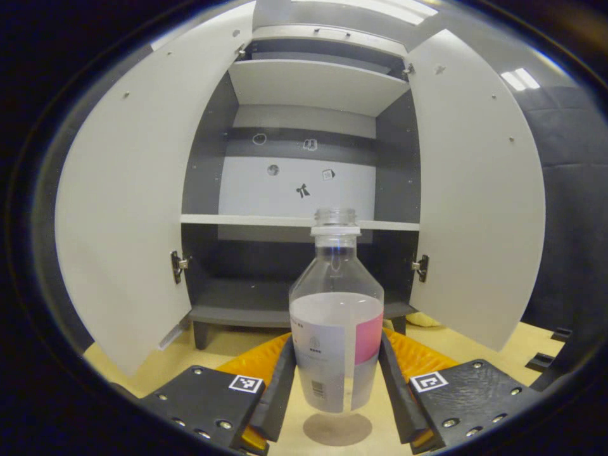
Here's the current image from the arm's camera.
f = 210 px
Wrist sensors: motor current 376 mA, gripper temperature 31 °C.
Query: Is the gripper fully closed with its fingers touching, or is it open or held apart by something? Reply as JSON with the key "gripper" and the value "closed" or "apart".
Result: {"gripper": "apart"}
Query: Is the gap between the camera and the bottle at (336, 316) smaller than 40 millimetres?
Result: No.
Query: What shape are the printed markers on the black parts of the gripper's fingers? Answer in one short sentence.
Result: The printed markers are square.
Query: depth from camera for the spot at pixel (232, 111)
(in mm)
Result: 525 millimetres.
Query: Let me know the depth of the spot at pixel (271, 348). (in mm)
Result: 115 millimetres.
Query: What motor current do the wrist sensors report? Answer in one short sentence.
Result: The motor current is 376 mA.
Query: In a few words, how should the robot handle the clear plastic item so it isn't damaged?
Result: Grip gently, avoid crushing it.
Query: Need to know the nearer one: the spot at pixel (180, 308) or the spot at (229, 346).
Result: The spot at pixel (180, 308).
